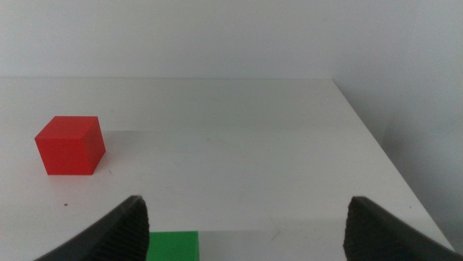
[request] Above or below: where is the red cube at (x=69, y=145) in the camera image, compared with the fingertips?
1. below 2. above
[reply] 2.
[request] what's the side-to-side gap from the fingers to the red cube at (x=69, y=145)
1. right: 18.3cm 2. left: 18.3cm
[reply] 2.
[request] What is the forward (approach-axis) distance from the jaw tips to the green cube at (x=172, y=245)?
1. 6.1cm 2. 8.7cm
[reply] 2.
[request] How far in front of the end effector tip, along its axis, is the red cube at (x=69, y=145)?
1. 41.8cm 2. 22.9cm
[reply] 2.
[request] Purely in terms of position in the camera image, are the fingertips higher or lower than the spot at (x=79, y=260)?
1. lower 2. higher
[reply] 2.
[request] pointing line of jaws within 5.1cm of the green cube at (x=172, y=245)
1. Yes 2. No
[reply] 2.
